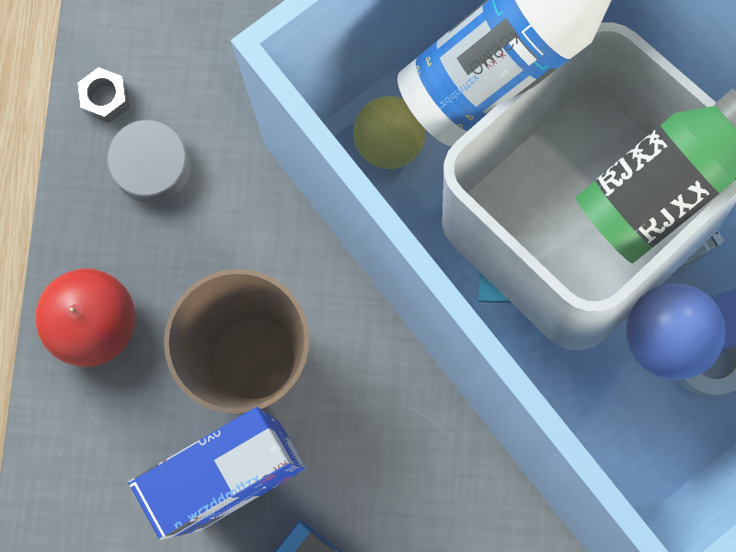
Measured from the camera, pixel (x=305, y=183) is 0.838 m away.
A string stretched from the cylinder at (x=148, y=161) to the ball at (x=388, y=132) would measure 0.171 m.
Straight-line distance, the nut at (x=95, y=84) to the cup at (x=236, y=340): 0.214 m.
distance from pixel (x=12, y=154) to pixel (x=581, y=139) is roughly 1.045 m
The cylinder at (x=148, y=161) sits 0.880 m from the camera.
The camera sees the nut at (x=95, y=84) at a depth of 0.905 m.
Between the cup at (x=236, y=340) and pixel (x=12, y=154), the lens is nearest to the cup at (x=236, y=340).
